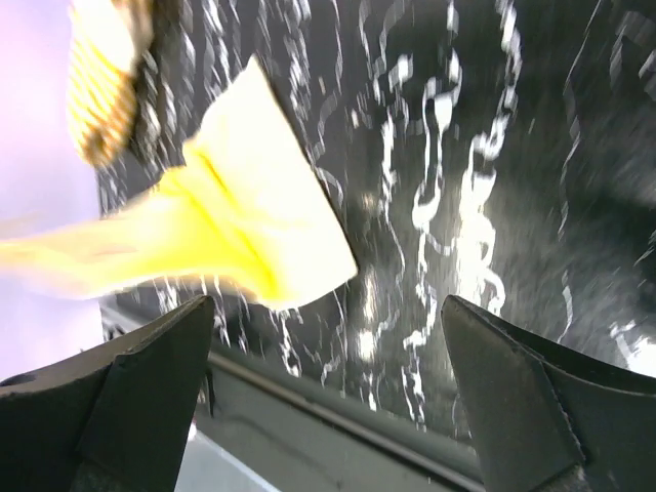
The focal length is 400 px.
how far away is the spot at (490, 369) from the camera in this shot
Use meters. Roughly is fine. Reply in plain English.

The spot at (490, 369) is at a depth of 0.11 meters.

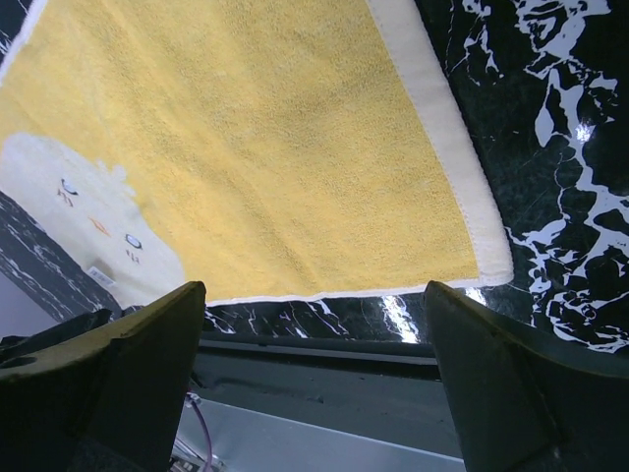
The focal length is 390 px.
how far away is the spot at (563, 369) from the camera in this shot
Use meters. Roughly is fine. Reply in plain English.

The spot at (563, 369) is at a depth of 0.07 meters.

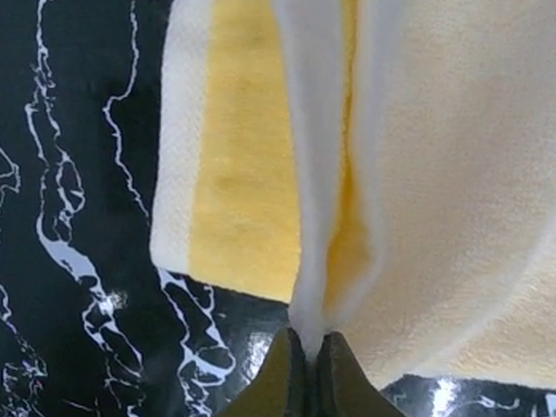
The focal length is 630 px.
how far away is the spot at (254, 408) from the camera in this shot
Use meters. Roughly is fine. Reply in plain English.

The spot at (254, 408) is at a depth of 0.09 meters.

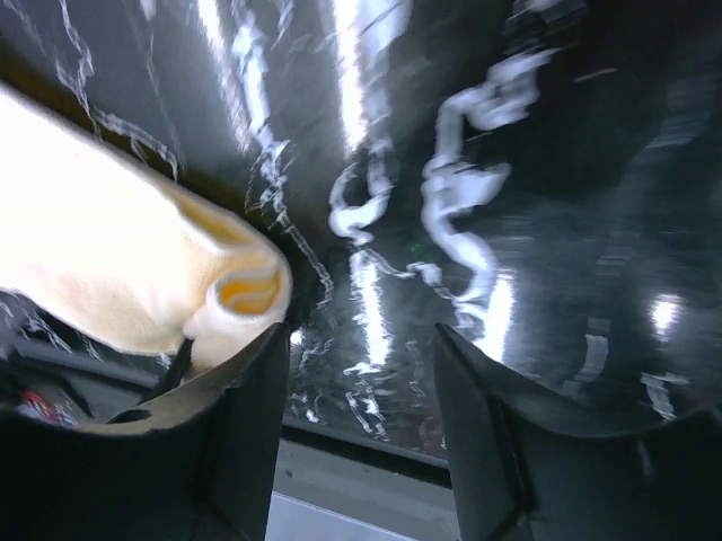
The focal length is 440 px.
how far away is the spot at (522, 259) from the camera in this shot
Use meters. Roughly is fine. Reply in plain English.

The spot at (522, 259) is at a depth of 0.17 meters.

